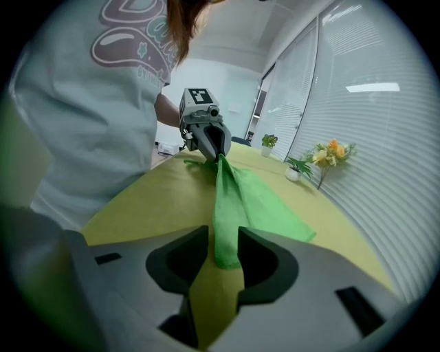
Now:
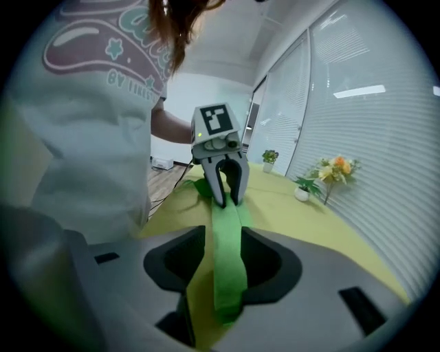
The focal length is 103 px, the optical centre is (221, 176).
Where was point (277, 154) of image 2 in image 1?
[276, 138]
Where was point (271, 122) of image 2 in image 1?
[277, 109]
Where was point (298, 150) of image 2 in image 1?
[298, 137]
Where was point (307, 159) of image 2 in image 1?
[306, 146]
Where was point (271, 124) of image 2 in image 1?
[276, 112]
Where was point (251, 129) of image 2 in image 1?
[258, 117]
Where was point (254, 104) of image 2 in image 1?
[262, 92]
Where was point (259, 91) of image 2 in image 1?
[267, 78]
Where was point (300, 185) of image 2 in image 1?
[291, 166]
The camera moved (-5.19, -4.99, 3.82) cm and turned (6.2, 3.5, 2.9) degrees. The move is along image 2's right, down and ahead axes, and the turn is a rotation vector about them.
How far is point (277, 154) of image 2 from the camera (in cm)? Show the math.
In image 1: (276, 138)
Lens distortion: too large to triangulate
Estimated depth ≈ 62.0 cm
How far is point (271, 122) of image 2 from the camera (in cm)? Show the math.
In image 1: (277, 109)
Lens distortion: too large to triangulate
Estimated depth ≈ 104.2 cm
